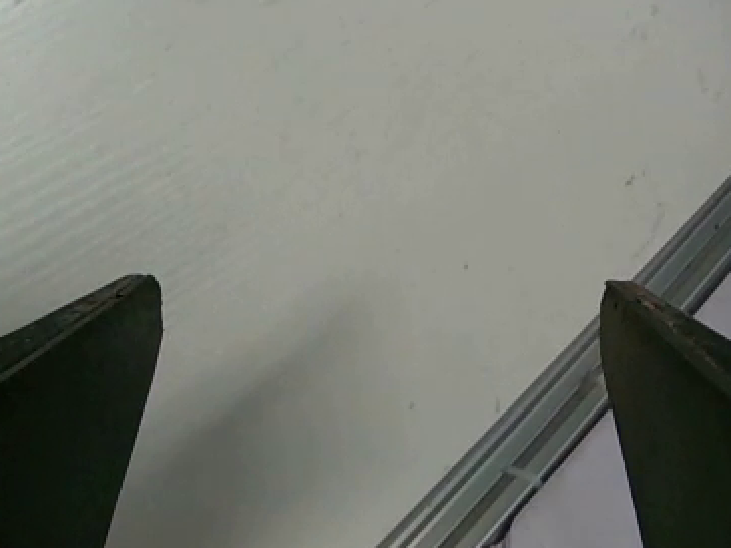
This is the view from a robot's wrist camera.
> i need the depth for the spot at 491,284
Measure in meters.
0.332 m
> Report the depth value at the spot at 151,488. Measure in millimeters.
261 mm
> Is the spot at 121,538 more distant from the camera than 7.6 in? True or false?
true
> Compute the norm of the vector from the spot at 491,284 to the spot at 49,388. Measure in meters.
0.242 m
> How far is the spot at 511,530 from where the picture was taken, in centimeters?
34.8 cm
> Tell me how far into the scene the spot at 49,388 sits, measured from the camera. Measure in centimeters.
11.0 cm
